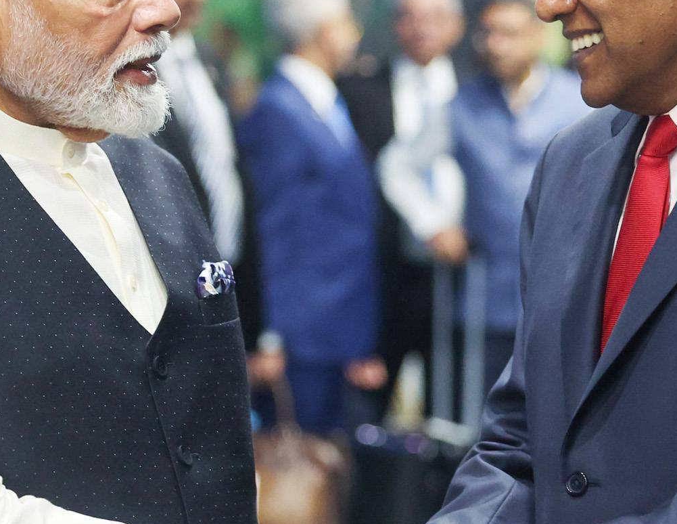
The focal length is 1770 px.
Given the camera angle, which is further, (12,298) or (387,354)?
(387,354)

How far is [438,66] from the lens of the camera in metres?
7.18

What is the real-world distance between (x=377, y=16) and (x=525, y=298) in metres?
7.19

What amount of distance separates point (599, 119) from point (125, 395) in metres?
0.70

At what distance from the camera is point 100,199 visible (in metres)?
2.11

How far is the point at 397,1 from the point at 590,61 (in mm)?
5418

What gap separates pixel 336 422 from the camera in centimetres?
621

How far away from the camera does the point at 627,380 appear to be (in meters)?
1.89

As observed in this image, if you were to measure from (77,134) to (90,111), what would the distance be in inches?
2.2

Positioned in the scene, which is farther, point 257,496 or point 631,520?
point 257,496

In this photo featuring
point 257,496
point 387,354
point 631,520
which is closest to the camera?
point 631,520

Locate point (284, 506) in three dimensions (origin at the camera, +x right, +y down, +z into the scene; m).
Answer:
(-0.14, 0.64, 4.61)

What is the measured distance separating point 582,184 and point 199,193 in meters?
2.59

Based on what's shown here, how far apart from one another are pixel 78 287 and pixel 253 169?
4058 millimetres

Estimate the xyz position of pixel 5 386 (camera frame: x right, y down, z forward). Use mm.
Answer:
(-355, 132, 1886)

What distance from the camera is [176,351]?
2015mm

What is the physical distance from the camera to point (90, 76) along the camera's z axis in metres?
2.05

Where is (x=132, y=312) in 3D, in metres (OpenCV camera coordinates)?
(-0.23, 0.06, 2.01)

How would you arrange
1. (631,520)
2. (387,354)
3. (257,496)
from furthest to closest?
(387,354)
(257,496)
(631,520)

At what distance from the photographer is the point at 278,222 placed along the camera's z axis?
235 inches

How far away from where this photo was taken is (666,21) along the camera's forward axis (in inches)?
77.2

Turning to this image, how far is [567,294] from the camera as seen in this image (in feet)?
6.62

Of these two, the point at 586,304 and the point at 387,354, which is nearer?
the point at 586,304
